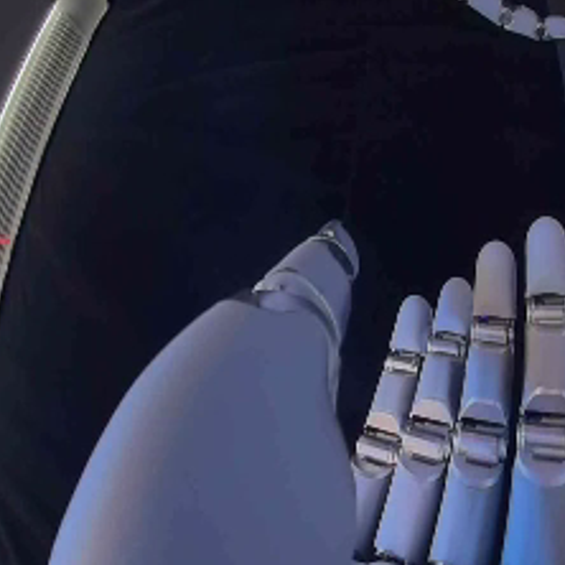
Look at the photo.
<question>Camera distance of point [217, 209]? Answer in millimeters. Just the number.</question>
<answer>750</answer>
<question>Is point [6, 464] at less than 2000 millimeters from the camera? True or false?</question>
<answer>True.</answer>
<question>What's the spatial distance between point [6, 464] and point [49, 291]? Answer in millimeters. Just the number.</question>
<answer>468</answer>
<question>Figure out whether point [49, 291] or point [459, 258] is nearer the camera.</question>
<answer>point [459, 258]</answer>
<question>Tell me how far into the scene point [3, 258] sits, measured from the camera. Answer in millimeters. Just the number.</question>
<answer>1054</answer>
